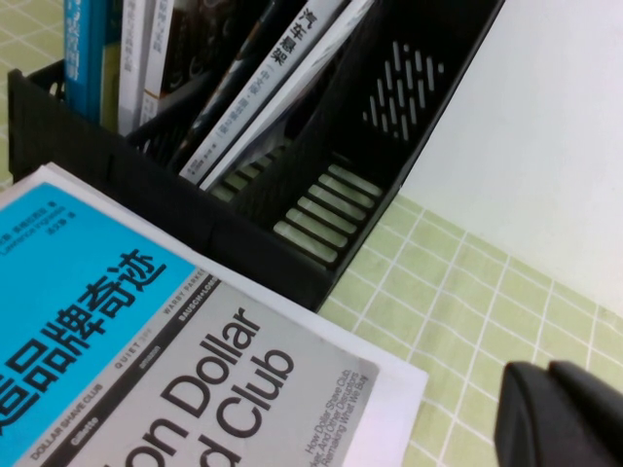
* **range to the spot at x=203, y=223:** 14.7 inches
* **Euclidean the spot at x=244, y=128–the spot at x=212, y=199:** 2.2 inches
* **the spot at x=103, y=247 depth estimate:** 14.2 inches
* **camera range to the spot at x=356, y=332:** 17.5 inches
